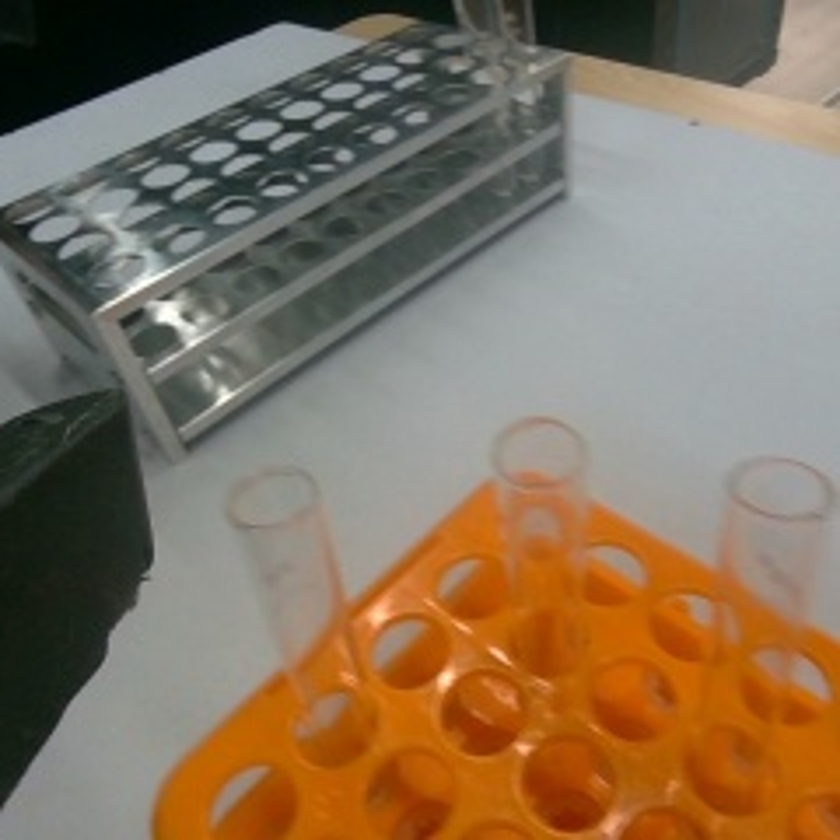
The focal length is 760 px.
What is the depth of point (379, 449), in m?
0.285
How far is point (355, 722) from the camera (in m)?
0.154
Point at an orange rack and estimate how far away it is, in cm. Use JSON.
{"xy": [484, 757], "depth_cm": 15.3}
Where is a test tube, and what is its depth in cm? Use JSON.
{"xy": [540, 453], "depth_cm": 12.4}
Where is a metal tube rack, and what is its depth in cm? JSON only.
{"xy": [201, 260], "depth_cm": 25.8}
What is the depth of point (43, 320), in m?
0.310
